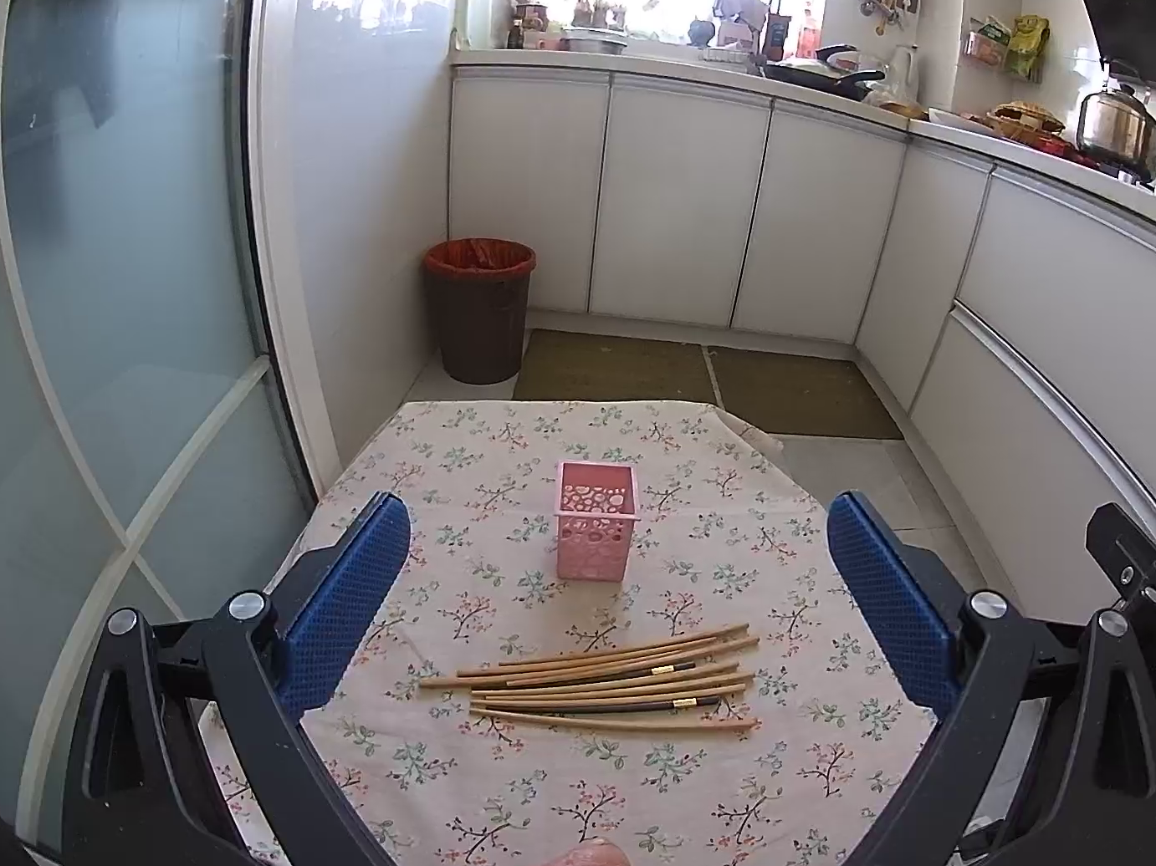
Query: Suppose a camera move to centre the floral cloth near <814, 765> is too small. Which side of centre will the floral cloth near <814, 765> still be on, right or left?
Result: right
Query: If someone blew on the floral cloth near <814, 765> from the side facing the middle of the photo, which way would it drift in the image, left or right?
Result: right
